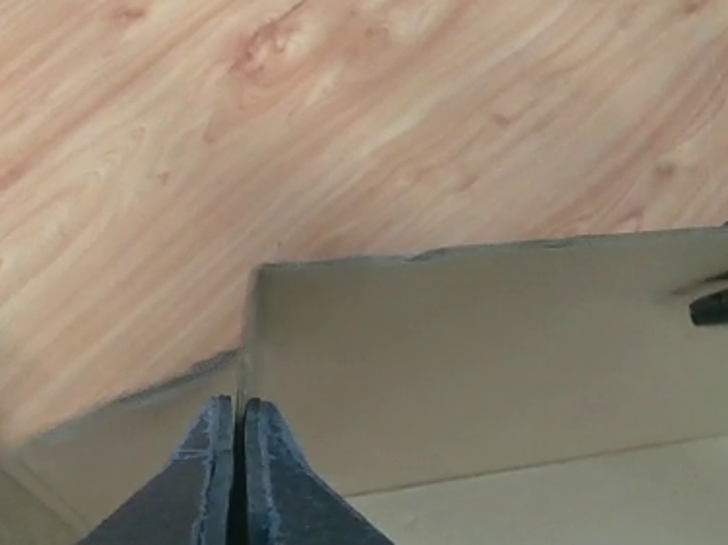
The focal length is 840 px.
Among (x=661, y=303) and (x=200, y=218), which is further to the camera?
(x=200, y=218)

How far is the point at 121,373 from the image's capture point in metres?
0.37

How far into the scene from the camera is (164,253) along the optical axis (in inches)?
15.29

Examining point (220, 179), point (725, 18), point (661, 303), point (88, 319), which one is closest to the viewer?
point (661, 303)

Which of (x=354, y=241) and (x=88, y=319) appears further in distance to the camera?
(x=354, y=241)

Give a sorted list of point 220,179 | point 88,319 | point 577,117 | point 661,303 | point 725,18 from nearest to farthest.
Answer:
point 661,303 < point 88,319 < point 220,179 < point 577,117 < point 725,18

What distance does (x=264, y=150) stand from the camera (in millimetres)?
412

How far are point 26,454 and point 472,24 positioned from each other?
307 mm

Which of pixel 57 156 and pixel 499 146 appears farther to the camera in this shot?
pixel 499 146

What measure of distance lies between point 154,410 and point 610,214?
9.31 inches

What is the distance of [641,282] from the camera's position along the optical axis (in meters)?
0.19

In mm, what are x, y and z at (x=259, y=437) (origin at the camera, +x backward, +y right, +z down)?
(-119, -15, 24)

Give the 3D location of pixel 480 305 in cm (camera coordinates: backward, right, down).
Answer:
(-18.5, 2.4, 0.7)

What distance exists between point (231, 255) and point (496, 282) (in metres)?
0.23

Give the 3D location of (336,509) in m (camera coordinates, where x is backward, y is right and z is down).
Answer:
(-0.094, -0.003, 0.027)

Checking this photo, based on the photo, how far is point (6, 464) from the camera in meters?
0.34

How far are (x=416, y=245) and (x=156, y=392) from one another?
14.1 centimetres

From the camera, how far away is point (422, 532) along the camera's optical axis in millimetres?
355

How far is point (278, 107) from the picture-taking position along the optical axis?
0.42 meters

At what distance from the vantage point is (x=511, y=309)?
0.631ft

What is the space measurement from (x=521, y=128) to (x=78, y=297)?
0.23 metres

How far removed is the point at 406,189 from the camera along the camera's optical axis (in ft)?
1.36

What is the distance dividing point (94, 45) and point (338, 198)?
0.15m
